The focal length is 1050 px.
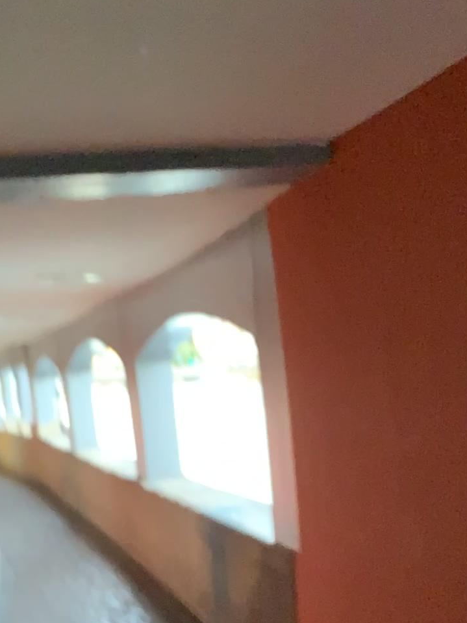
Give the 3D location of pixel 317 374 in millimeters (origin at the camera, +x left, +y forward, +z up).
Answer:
(-294, 3669, -222)

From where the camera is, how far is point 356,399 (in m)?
3.34

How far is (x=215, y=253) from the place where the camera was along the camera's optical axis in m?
4.65

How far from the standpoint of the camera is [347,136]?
3.22 m

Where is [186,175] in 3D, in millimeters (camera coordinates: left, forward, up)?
(143, 3181, 405)

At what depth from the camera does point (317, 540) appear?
12.3 ft

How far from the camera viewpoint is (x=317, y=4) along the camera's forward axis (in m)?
2.04

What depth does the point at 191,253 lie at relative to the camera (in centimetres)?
459

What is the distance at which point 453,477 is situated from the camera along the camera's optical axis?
2.76 m

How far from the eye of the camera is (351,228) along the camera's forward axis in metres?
3.29

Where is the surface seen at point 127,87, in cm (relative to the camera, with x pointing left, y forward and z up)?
(24, 245, 51)

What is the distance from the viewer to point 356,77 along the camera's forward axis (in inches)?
102
